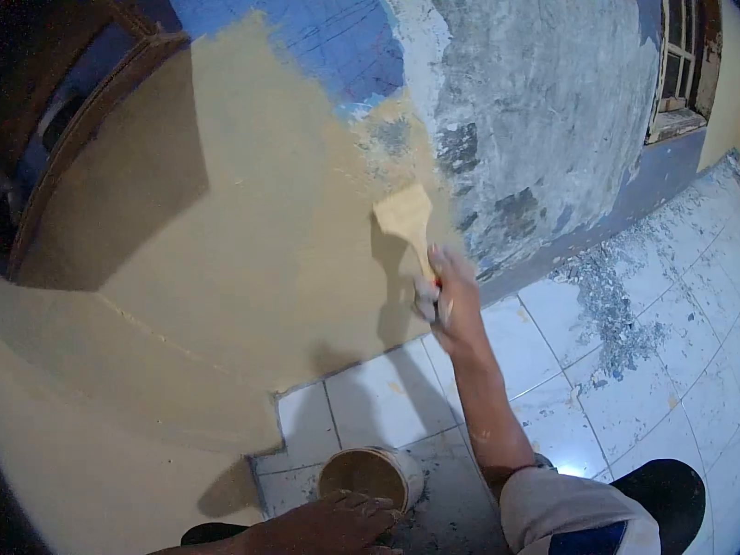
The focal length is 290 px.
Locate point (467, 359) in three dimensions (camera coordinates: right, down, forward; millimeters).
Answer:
(108, 92, 296)

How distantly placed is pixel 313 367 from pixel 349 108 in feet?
2.098

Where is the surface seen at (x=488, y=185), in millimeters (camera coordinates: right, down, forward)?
(186, -149, 410)

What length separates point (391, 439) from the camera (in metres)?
0.618

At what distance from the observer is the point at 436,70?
0.254 meters

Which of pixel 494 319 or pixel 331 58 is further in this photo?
pixel 494 319

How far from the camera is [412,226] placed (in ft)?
1.173

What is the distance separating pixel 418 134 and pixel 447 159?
0.205 feet

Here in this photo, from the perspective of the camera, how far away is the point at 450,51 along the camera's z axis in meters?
0.235

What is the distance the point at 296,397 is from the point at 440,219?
63.9cm

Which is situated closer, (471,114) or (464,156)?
(471,114)

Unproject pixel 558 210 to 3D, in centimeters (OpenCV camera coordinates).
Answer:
(40.4, -14.8, 50.7)

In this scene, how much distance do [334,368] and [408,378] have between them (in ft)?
0.678

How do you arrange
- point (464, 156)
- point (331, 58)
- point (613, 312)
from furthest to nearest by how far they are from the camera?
point (613, 312) > point (464, 156) > point (331, 58)

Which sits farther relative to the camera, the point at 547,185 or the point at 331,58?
the point at 547,185

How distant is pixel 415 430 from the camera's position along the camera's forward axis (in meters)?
0.607

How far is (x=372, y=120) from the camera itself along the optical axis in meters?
0.293

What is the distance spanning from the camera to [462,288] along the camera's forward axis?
0.291 metres

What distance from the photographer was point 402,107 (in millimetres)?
286

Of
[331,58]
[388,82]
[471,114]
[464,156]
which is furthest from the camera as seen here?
[464,156]

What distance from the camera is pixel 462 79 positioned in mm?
266

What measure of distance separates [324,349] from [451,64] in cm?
63.7

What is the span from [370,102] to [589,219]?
64.0cm
